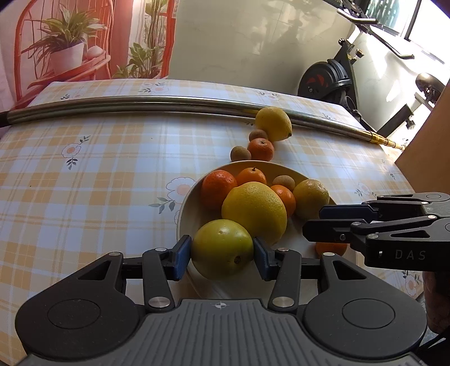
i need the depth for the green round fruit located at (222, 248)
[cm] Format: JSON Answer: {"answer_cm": 12.7}
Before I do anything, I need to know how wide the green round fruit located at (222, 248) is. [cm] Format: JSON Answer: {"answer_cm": 4.3}
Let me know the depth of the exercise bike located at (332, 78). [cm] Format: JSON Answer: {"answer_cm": 102.6}
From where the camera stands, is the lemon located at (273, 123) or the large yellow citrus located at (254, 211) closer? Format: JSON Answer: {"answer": "large yellow citrus"}
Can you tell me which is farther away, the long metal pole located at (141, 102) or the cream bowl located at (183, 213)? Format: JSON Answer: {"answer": "long metal pole"}
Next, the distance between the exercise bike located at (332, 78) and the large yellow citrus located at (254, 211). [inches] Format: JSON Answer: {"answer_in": 50.6}
